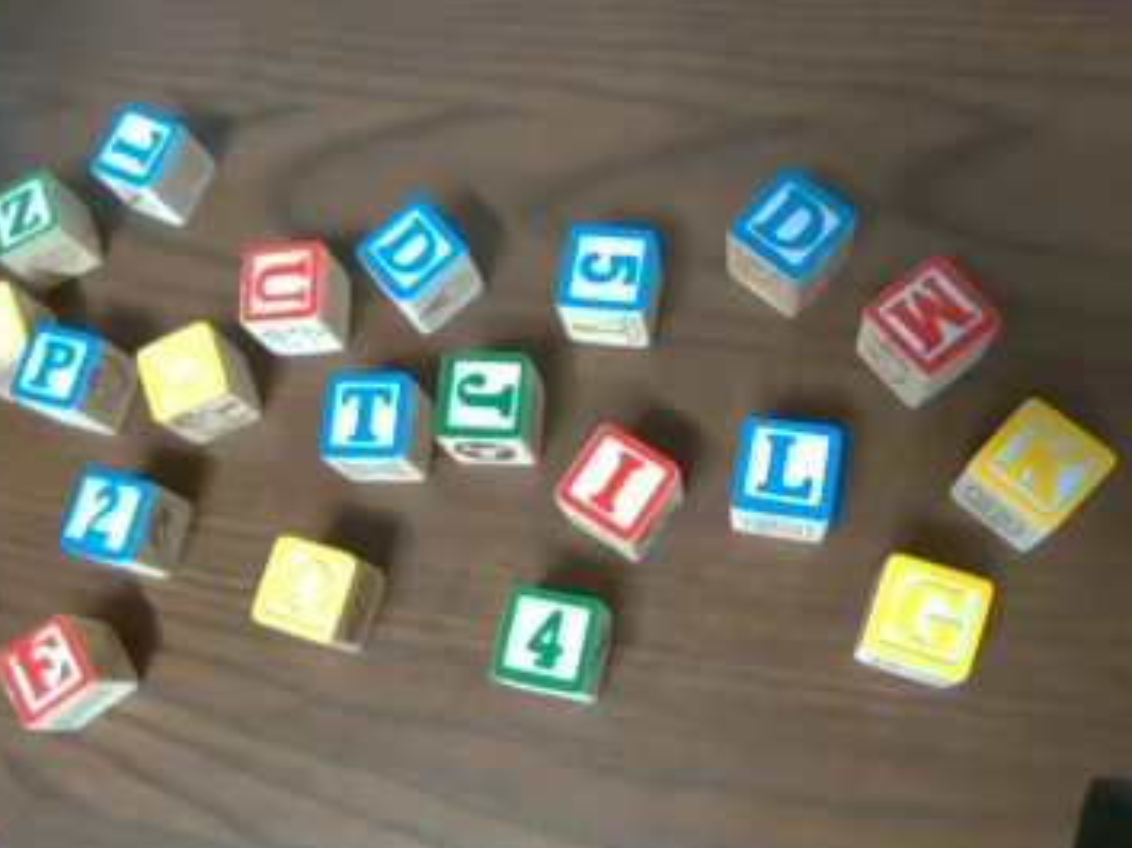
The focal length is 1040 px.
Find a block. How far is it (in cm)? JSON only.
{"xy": [1028, 478], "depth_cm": 30.2}
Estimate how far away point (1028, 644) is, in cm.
32.0
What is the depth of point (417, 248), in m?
0.362
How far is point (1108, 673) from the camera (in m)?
0.313
